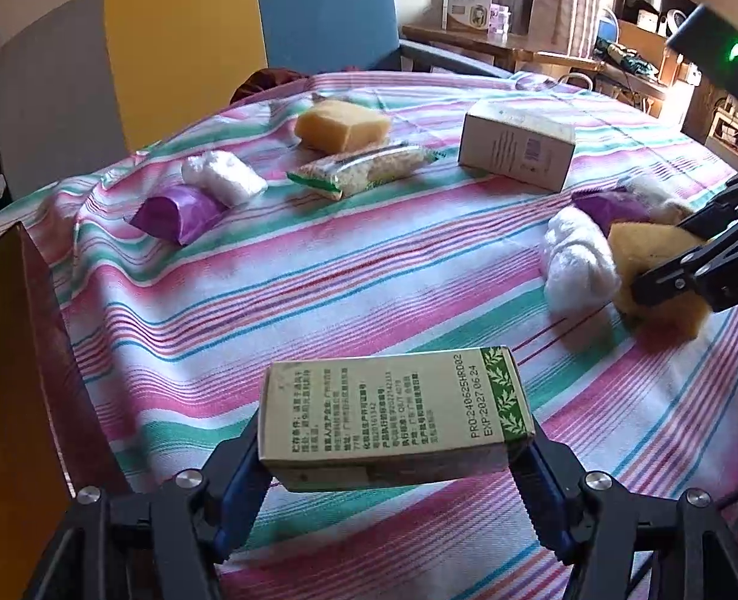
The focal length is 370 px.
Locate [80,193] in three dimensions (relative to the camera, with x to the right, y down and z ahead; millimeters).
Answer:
(-307, -112, 293)

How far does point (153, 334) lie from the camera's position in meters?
0.177

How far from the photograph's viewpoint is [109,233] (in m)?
0.244

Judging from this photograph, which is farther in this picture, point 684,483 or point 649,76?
point 649,76

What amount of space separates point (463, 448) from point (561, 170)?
0.277m

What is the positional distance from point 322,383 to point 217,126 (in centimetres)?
35.2

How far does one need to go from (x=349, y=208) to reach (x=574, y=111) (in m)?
0.460

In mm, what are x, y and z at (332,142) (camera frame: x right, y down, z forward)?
(-33, -135, 298)

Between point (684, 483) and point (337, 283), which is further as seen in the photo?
point (337, 283)

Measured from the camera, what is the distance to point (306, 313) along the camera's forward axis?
0.621ft

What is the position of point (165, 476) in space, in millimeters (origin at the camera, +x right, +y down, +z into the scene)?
(-77, 65, 113)

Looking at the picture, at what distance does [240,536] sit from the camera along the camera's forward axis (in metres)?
0.072

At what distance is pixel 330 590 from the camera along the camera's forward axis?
3.76 inches

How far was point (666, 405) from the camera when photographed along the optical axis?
139 millimetres

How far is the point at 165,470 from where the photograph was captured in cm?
11.5

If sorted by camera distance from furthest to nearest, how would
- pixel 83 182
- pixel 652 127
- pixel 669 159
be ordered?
pixel 652 127
pixel 669 159
pixel 83 182

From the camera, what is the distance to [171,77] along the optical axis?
66.7cm

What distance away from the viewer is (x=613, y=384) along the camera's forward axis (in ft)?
0.497

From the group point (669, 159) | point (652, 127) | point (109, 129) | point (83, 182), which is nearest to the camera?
point (83, 182)

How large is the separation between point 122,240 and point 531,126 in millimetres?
345

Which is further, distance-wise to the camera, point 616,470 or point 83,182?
point 83,182

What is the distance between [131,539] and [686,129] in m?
2.767

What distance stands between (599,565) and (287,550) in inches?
3.90
